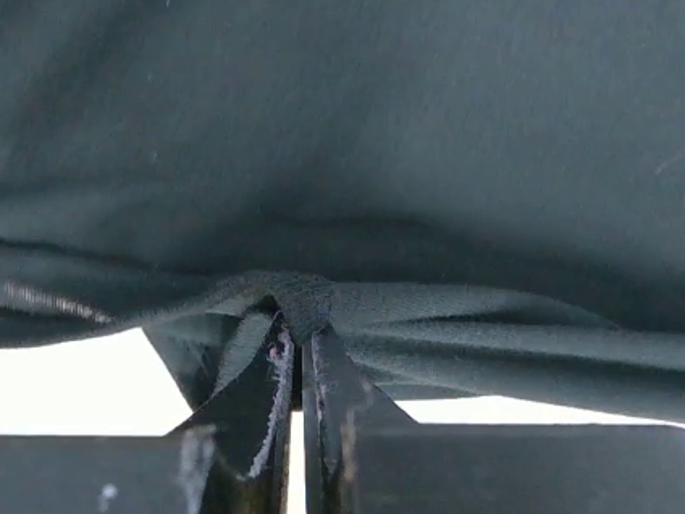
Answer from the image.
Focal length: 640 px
Point column 577, row 223 is how far from the camera? Give it in inches. Roughly is fine.
8 inches.
Point column 424, row 267 is how far from the camera? Give it in inches. Roughly is fine.
8 inches.
Point column 666, row 170 is how far from the camera? Give it in inches. Roughly is fine.
8 inches.
Point column 595, row 167 is how far from the camera? Give it in inches. Roughly is fine.
8 inches.
Point column 157, row 198 is how far from the camera? Give it in inches. Roughly is fine.
7 inches.
